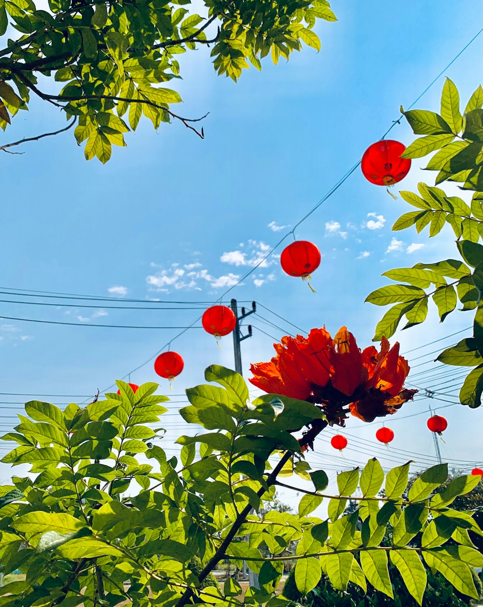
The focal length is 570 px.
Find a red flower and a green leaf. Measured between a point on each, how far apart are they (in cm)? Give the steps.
Red flower: pixel (337, 374), depth: about 60.6 cm
Green leaf: pixel (47, 523), depth: about 57.8 cm
Difference across the image: about 33.4 cm
Depth difference = 60.6 - 57.8 = 2.8 cm
Distance = sqrt(difference across the image^2 + depth difference^2) = sqrt(33.4^2 + 2.8^2) = 33.5 cm
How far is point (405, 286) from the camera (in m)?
0.691
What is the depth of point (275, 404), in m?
0.576
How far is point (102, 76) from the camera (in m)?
0.841
